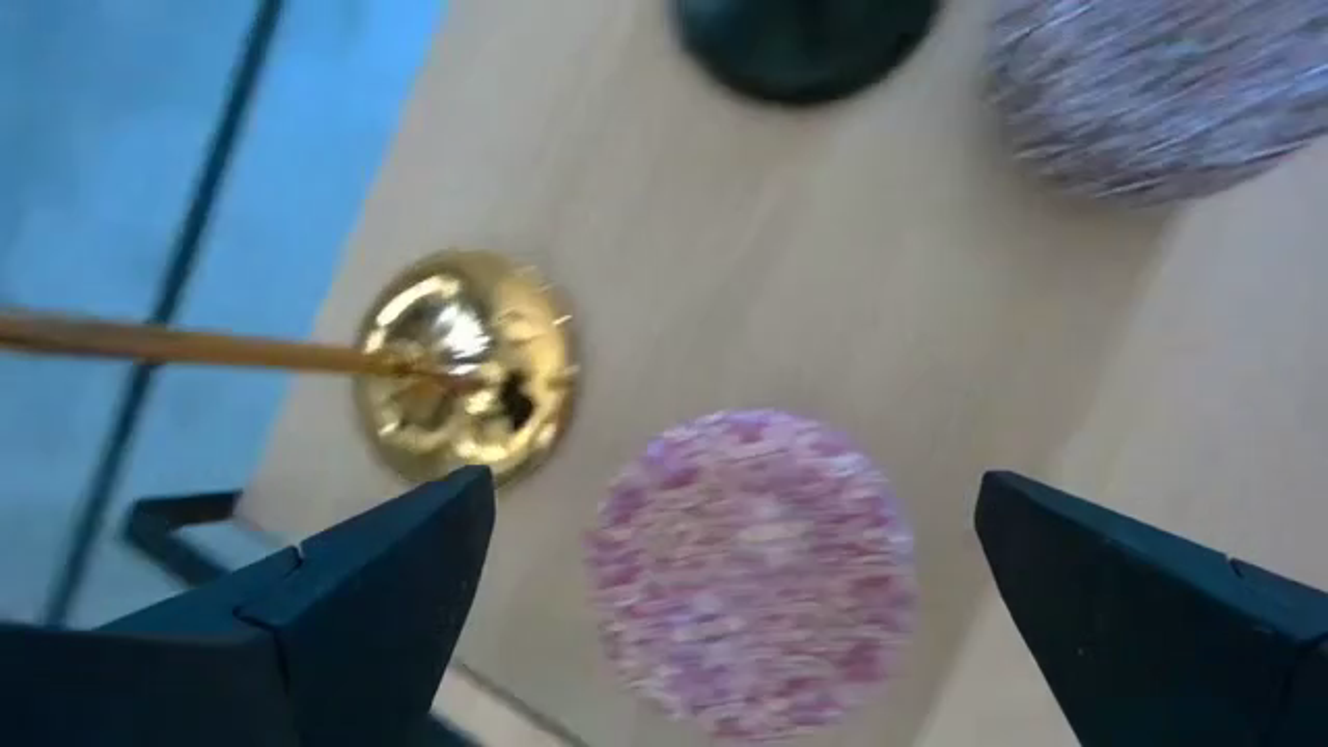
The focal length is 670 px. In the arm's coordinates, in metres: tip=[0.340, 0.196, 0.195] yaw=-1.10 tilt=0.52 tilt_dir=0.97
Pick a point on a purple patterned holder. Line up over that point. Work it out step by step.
Purple patterned holder: at (750, 542)
Going straight down, the gripper lands at: (744, 492)
Offset right in the image ≈ 0.001 m
Offset up in the image ≈ -0.009 m
Image right, in the arm's axes = (cos(yaw), sin(yaw)) = (cos(-1.10), sin(-1.10)) = (0.454, -0.891)
Image up, in the arm's axes = (-sin(yaw), cos(yaw)) = (0.891, 0.454)
Move = offset right × image right + offset up × image up = 0.001 × (0.454, -0.891) + (-0.009) × (0.891, 0.454) = (-0.008, -0.005) m
New position = tip + move = (0.340, 0.196) + (-0.008, -0.005) = (0.332, 0.191) m
Distance to move = √((-0.008)² + (-0.005)²) = 0.009 m
Lined up before moving (within 0.02 m)? 0.009 < 0.02, so yes
